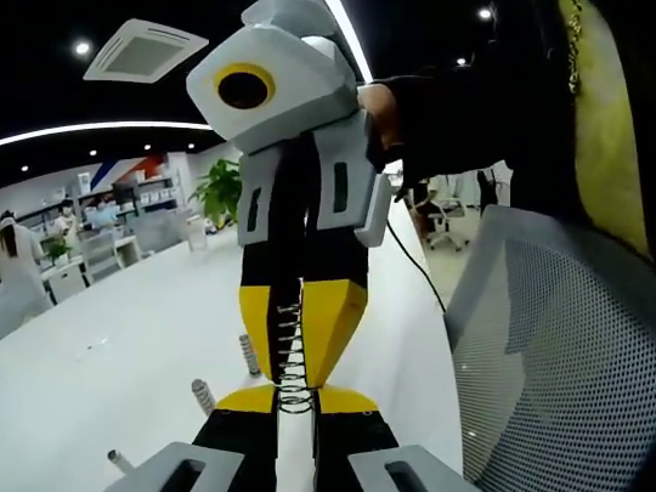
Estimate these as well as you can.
Say the depth of the spot at pixel (91, 209). [metres]
3.21
Depth to the spot at pixel (216, 232), please. [metres]
1.35
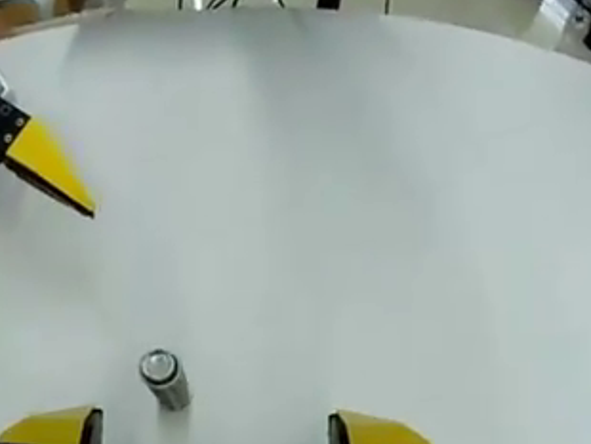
Say the depth of the spot at pixel (128, 340). [metres]
0.19
Depth to the spot at pixel (401, 334), please. [metres]
0.22
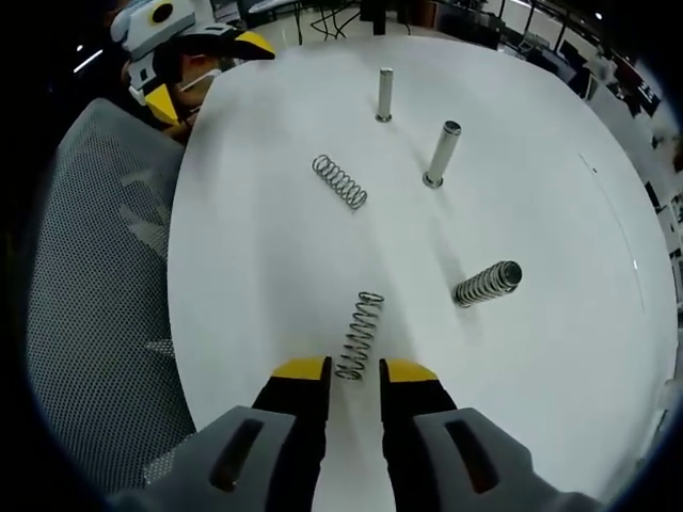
Say the depth of the spot at pixel (315, 274). [metres]
0.15
Depth to the spot at pixel (249, 316), please. [metres]
0.14
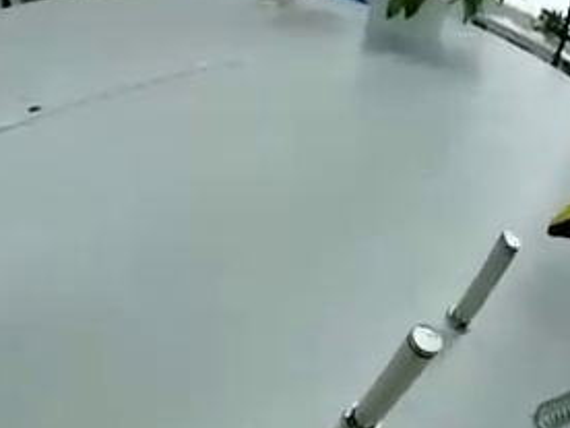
Say the depth of the spot at pixel (193, 71). [metres]
0.45
Depth to the spot at pixel (331, 379), please. [metres]
0.18
